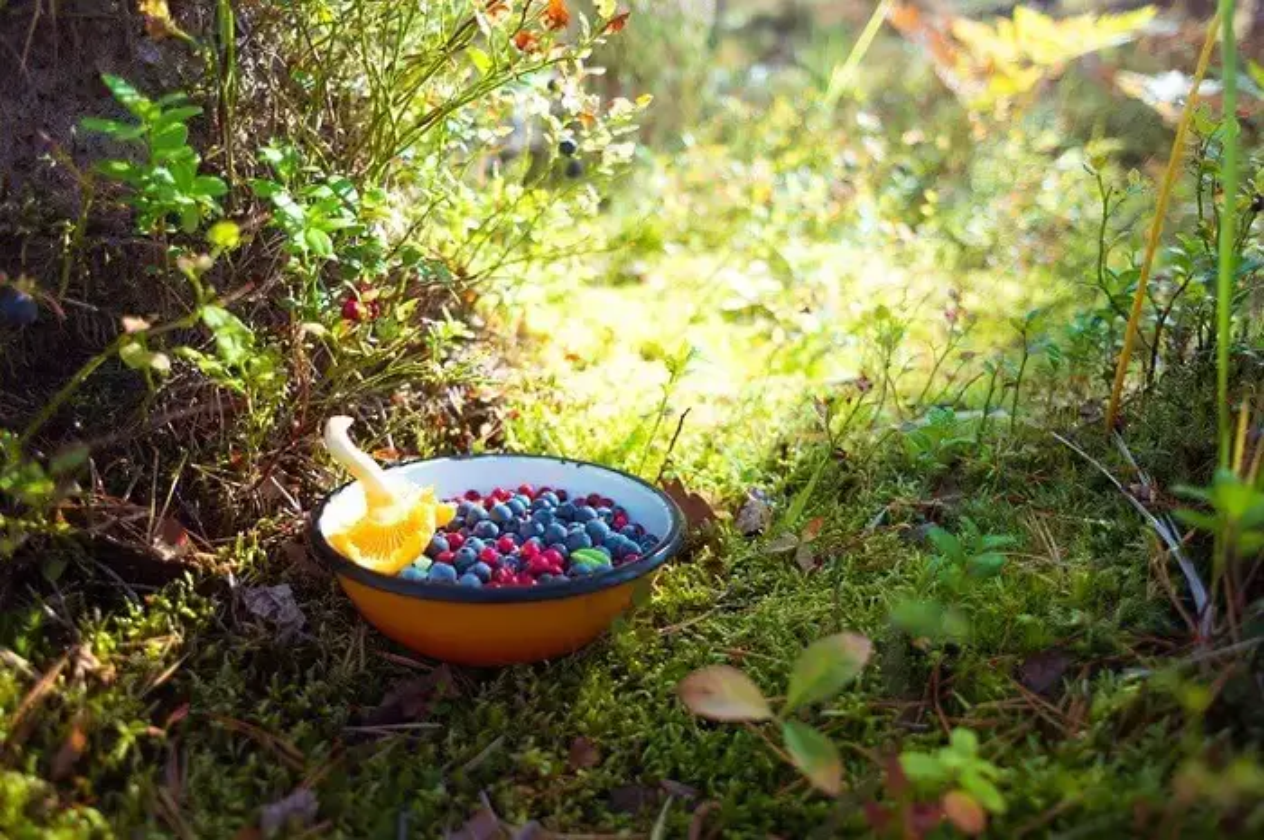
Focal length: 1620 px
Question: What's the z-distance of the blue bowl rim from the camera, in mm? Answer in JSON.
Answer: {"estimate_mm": 685}

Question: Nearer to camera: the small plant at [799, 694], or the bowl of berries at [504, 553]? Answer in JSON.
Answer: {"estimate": "small plant"}

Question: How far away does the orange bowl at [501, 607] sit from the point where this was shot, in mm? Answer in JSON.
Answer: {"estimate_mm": 690}

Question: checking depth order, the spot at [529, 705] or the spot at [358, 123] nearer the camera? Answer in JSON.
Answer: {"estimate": "spot at [529, 705]"}

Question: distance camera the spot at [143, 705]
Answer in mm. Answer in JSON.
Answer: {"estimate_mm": 681}

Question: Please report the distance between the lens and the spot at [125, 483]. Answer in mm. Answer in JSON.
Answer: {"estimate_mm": 759}

